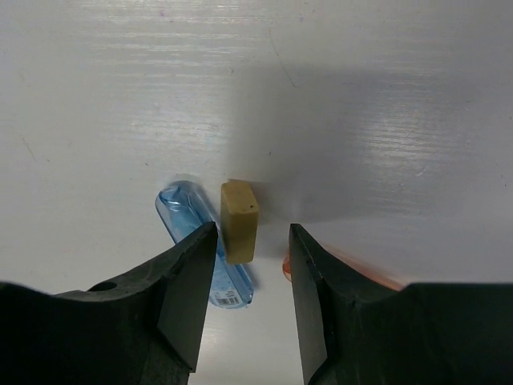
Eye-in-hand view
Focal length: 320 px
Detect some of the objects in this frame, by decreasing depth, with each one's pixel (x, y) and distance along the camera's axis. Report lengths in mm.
1. blue plastic bottle: [183, 206], 149 mm
2. wooden block: [240, 208], 132 mm

